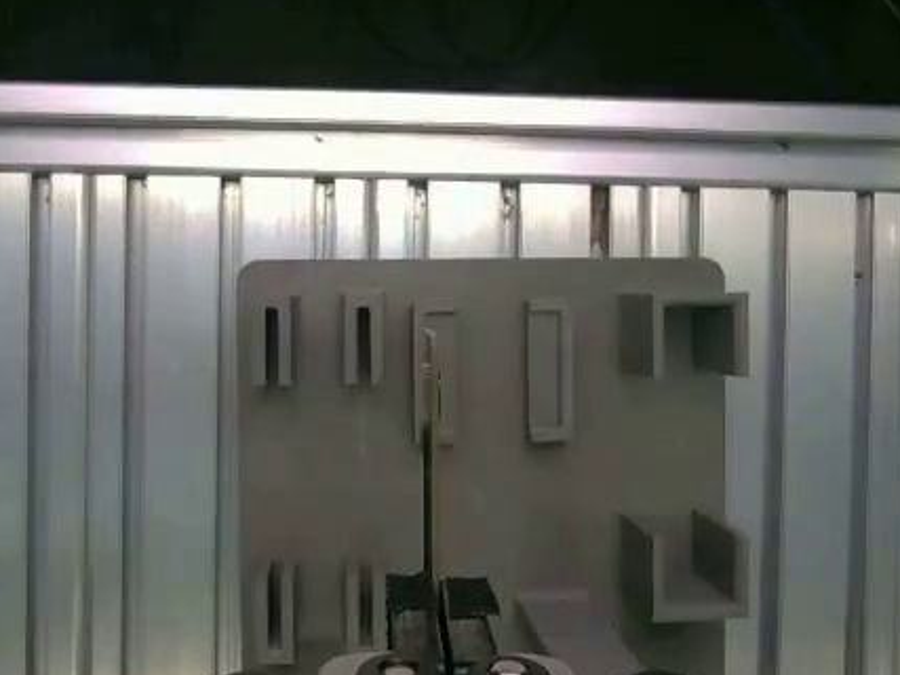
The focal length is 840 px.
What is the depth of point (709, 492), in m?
0.357
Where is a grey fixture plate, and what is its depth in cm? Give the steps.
Position in the image: (584, 368)
Endpoints: (241, 470), (724, 470)
Span in the image = 724 - 241 = 483 px
Actual span ≈ 20.6 cm
Depth = focal length × actual span / span in the image = 840 × 20.6 / 483 = 35.8 cm
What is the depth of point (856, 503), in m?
0.367
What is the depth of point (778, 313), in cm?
36.6
